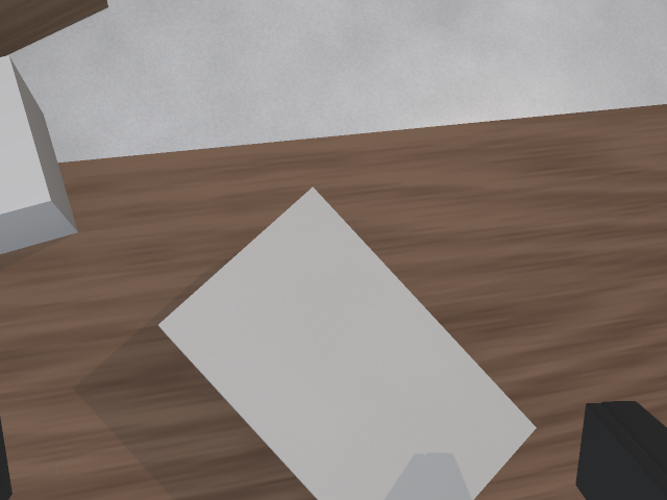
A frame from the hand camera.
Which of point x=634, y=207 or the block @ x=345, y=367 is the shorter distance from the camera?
The block @ x=345, y=367, it seems.

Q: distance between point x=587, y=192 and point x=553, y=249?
They're about 2.3 centimeters apart.

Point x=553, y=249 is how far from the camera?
20.8 centimeters.

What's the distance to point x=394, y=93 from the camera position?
The camera is 20.6 centimeters from point x=394, y=93.

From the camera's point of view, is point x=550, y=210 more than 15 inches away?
No.

